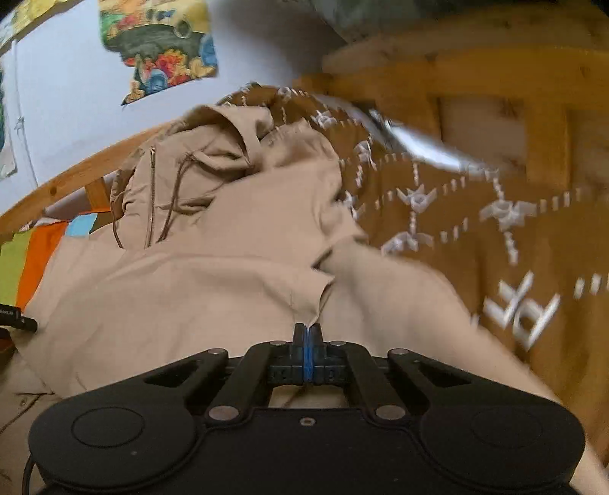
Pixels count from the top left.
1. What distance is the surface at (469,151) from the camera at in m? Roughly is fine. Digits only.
0.30
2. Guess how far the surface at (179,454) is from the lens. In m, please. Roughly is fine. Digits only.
0.04
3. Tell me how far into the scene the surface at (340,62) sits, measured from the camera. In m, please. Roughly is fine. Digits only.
0.47
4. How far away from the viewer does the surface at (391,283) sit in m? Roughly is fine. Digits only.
0.13
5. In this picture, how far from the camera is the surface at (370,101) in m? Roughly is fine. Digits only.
0.41
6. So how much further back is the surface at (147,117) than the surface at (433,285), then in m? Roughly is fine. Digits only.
0.39
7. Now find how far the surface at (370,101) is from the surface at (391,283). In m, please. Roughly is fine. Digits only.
0.40
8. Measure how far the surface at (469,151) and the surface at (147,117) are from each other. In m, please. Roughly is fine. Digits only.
0.64
